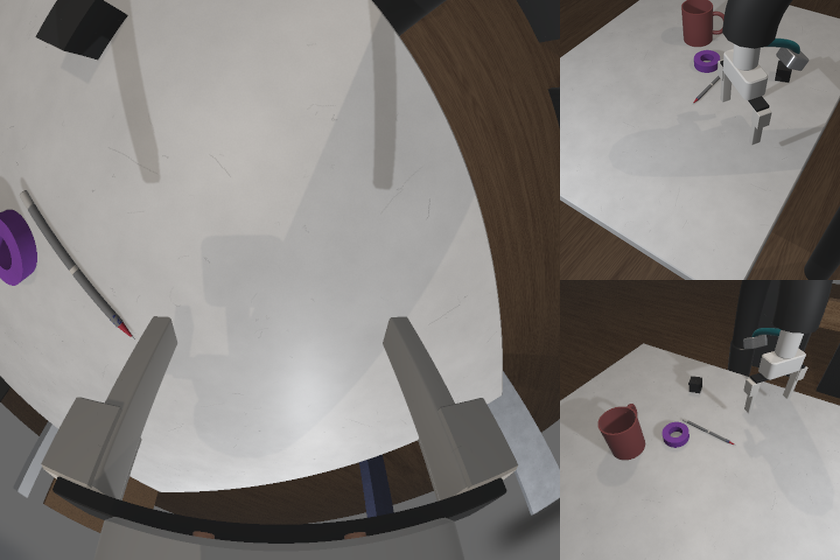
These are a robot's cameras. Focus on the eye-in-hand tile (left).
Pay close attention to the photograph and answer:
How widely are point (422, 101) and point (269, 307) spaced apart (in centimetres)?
15.6

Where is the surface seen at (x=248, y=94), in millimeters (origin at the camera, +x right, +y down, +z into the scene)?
(-16, -95, 117)

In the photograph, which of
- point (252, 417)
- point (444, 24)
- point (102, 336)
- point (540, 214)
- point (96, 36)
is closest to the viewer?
point (96, 36)

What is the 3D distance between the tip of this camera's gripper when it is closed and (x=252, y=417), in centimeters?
15.5

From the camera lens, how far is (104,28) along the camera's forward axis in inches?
3.22

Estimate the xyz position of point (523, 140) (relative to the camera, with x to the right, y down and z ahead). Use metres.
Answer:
(1.027, -0.588, 0.723)

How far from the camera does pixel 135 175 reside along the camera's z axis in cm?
13.7

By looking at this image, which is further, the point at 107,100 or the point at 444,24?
the point at 444,24

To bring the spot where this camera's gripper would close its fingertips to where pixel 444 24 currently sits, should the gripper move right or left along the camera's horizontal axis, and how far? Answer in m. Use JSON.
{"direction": "right", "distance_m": 0.595}

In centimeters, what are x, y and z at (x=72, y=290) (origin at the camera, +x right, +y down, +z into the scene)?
(-16.6, 0.8, 17.7)

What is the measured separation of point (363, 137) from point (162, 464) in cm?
47.0

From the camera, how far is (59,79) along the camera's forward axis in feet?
0.332

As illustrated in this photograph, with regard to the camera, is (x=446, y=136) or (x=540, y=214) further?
(x=540, y=214)

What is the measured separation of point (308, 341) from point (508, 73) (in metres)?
1.318

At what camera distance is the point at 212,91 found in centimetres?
11.6

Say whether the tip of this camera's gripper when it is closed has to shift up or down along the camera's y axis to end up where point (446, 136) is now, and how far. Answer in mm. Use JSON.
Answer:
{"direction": "up", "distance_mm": 107}

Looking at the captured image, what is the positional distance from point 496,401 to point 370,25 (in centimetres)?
165.1

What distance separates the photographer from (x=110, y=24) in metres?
0.083

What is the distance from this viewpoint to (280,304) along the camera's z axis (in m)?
0.177

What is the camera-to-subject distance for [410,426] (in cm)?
25.4

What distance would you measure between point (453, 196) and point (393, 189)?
4.1 cm

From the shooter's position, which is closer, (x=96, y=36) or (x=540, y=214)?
(x=96, y=36)

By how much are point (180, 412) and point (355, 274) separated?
216 mm

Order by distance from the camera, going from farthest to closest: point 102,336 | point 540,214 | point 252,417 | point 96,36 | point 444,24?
point 540,214, point 444,24, point 252,417, point 102,336, point 96,36

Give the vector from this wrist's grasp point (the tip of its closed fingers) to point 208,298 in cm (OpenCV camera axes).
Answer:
(-4.7, -1.3, 4.5)

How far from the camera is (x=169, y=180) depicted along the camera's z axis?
139 millimetres

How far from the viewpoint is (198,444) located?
27.8cm
